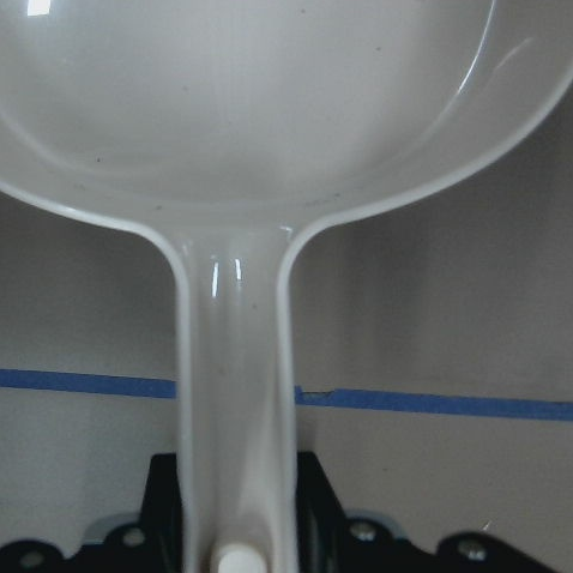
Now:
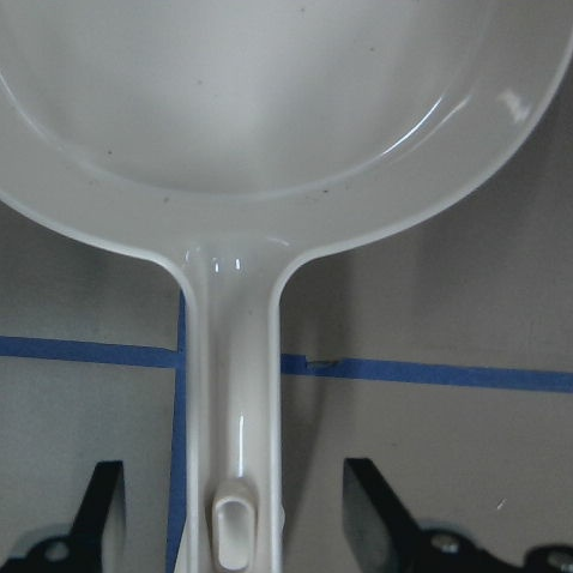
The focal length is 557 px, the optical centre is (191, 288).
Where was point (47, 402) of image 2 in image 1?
[61, 431]
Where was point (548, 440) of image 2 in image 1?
[528, 464]
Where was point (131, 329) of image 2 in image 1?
[139, 362]
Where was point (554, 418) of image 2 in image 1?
[533, 444]
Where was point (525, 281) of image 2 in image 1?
[501, 316]
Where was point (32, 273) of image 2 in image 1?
[49, 312]
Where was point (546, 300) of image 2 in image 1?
[520, 334]
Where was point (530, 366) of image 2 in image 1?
[508, 395]
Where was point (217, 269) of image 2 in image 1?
moved
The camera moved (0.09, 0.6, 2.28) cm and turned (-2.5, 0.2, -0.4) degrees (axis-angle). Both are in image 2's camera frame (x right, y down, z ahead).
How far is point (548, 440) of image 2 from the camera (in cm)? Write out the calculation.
Match in image 1: (528, 464)
Lens distortion: small
Without the rotation = (528, 464) rotated by (2.5, -0.2, 0.4) degrees = (520, 440)
Parallax in x = 520 − 548 = -28 px
Pixels from centre = 520 − 191 = 329 px
Depth = (focal length × move right − pixels from centre × move ahead) / parallax = (557 × 0.09 − 329 × 2.28) / (-28) = (50.13 − 750.12) / (-28) = -699.99 / (-28) = 25.0 cm
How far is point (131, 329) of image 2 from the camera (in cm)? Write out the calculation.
Match in image 1: (139, 362)
Lens distortion: small
Without the rotation = (139, 362) rotated by (2.5, -0.2, 0.4) degrees = (137, 337)
Parallax in y = 337 − 329 = 8 px, too small to triangulate
Depth ≈ 25.4 cm
